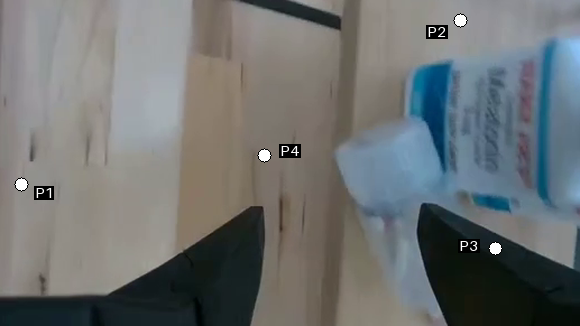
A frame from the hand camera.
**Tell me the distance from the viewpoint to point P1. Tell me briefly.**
In this image, the depth of point P1 is roughly 20.7 cm.

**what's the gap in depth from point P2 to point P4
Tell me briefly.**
The difference in camera distance, point P4 minus point P2, is 11.8 cm.

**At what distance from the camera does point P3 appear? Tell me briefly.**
Point P3 sits 7.3 cm from the camera.

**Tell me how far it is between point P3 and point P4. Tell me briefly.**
As the crow flies, point P3 to point P4 is 21.6 cm.

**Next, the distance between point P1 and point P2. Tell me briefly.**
Going straight from point P1 to point P2 covers 24.3 cm.

